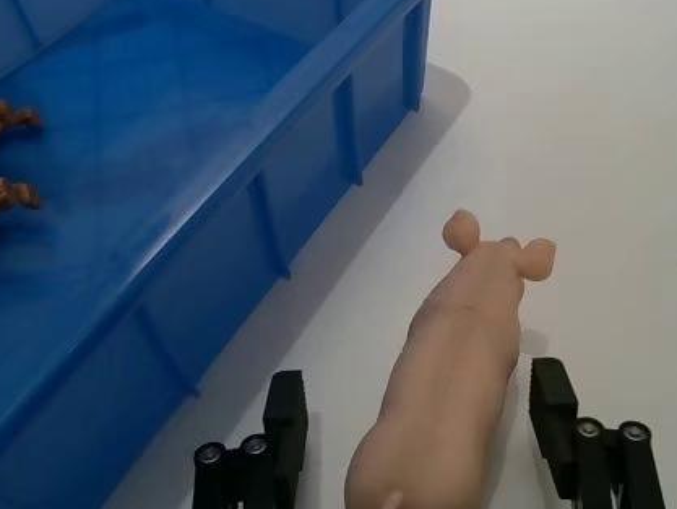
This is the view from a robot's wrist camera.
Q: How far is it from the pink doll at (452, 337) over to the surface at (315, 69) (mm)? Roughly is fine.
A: 82 mm
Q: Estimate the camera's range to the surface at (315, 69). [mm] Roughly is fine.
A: 176 mm
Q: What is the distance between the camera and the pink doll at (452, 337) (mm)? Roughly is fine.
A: 154 mm
